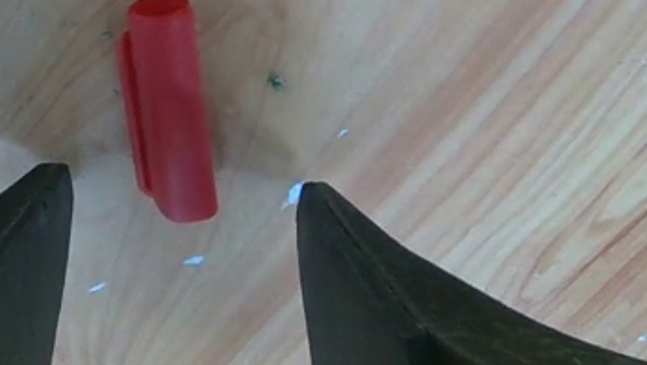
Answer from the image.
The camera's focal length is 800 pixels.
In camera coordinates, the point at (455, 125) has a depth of 6 inches.
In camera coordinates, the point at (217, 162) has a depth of 6 inches.
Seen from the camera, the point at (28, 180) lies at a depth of 5 inches.
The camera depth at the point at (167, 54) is 5 inches.
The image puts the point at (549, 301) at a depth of 8 inches.
